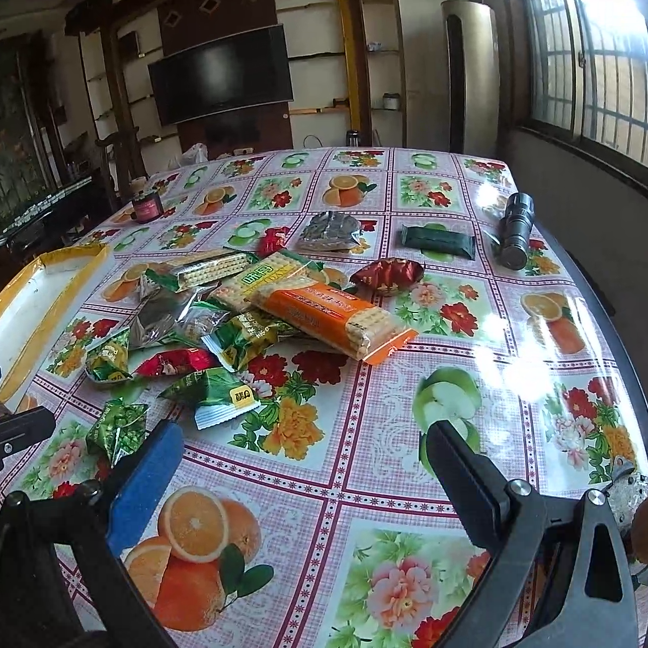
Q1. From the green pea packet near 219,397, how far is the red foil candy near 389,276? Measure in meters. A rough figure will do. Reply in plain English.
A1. A string stretched from the green pea packet near 219,397 to the red foil candy near 389,276 would measure 0.17 m.

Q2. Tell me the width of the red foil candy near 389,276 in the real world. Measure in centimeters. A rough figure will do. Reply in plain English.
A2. The red foil candy near 389,276 measures 3 cm across.

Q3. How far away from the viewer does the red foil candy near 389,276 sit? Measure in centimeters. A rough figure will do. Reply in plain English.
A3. From the viewpoint of this photo, the red foil candy near 389,276 is 25 cm away.

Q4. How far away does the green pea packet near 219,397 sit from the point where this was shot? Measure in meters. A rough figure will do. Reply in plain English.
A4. Measured from the camera, the green pea packet near 219,397 is 0.18 m away.

